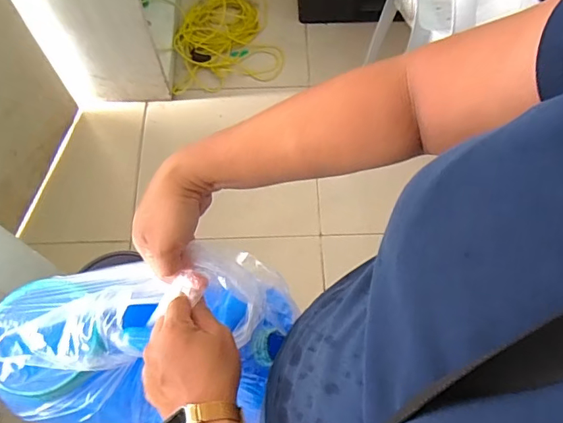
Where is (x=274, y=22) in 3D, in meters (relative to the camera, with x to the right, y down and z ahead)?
(-0.026, -0.743, 1.855)

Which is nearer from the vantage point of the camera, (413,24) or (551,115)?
(551,115)

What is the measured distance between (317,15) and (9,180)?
1381 mm

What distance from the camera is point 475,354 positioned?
0.189 metres

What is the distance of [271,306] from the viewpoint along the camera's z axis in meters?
0.500

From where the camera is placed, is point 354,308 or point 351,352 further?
point 354,308

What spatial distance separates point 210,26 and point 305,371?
5.710 feet

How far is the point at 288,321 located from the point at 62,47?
1.310m

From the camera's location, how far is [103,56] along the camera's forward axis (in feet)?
4.931

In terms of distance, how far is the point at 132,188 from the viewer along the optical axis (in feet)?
5.205

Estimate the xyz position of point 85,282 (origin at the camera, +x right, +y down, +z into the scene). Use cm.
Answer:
(-21.3, 7.8, 50.1)

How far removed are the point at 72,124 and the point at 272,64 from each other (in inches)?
30.02

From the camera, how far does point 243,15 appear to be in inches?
72.97

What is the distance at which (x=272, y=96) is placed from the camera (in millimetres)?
1725

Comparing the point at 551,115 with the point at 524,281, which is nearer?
the point at 524,281

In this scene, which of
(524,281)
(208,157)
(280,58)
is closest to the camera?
(524,281)

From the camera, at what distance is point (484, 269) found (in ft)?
0.631

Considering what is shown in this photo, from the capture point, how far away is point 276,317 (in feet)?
1.619

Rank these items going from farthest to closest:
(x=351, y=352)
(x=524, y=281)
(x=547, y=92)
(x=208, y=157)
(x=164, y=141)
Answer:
(x=164, y=141)
(x=208, y=157)
(x=351, y=352)
(x=547, y=92)
(x=524, y=281)

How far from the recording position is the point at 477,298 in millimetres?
193

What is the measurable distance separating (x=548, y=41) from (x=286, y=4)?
1.831 m

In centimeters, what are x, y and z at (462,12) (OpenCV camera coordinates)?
(42.9, -46.8, 111.6)

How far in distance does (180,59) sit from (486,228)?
5.620ft
